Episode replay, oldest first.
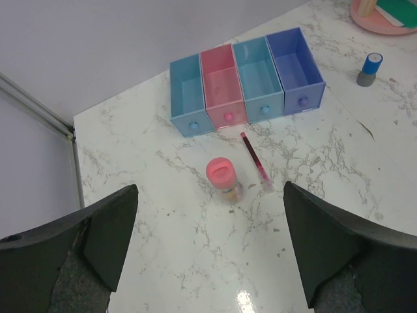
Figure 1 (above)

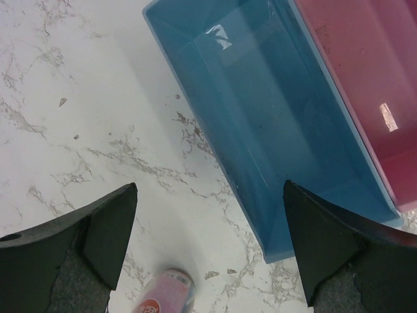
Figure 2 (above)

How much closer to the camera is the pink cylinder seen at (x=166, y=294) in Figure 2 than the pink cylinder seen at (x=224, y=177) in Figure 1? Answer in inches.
6.1
